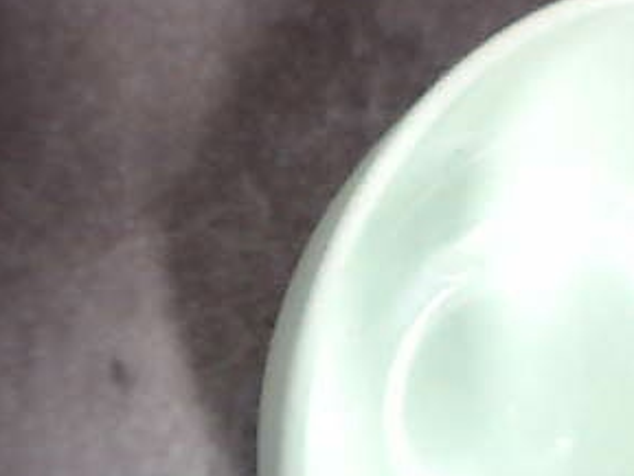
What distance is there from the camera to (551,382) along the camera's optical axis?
0.652 feet

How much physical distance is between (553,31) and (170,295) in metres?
0.076

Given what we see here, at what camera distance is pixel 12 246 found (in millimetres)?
164

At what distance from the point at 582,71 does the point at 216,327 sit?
0.243ft

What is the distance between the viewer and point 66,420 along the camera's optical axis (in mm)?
164

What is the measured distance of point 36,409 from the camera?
0.534 feet

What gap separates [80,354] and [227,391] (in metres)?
0.027

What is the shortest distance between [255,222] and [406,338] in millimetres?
35

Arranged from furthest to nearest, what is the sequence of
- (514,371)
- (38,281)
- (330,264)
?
(514,371) → (38,281) → (330,264)

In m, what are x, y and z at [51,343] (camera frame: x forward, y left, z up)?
(0.165, 0.044, -0.018)

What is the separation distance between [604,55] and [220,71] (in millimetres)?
65

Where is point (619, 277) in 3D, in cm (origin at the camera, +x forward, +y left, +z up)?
(20.3, -6.1, -0.8)

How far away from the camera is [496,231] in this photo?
0.187 meters

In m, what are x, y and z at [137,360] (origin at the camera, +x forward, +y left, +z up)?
(0.169, 0.031, -0.021)

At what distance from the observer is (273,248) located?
18.0cm

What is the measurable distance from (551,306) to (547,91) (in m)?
0.052

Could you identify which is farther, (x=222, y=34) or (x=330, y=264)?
(x=222, y=34)

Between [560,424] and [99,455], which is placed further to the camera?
[560,424]

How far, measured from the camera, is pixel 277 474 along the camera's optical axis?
4.86 inches

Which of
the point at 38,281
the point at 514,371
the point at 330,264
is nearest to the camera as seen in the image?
the point at 330,264

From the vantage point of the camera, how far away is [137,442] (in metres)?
0.168

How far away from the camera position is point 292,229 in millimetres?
182
